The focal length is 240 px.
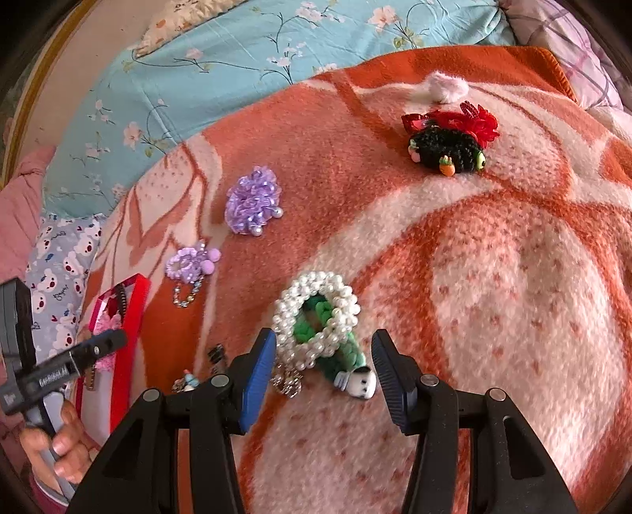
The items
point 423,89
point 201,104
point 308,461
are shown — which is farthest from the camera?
point 201,104

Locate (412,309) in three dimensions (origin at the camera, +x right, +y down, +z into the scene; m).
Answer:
(0.055, 0.023, 0.139)

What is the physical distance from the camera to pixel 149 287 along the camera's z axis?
316 mm

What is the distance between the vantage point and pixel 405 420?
6.6 centimetres

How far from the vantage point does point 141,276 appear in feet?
0.982

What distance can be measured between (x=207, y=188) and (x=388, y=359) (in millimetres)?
403

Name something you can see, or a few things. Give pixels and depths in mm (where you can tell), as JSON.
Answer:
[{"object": "small pink fluff", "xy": [446, 87], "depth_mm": 201}, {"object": "bear-print pillow", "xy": [59, 268]}]

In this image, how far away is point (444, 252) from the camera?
14.7 cm

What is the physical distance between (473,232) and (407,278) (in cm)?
5.9

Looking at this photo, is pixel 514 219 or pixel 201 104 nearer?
pixel 514 219

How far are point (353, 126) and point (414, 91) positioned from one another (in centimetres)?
12.0

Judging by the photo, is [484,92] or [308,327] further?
[484,92]

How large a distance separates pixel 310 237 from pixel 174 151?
40.5 centimetres

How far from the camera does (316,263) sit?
190mm

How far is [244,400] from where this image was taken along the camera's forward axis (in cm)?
7.1

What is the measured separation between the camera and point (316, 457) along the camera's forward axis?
106mm

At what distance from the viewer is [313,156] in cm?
26.5

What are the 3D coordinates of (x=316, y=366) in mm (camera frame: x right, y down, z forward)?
(-3, 61, 148)
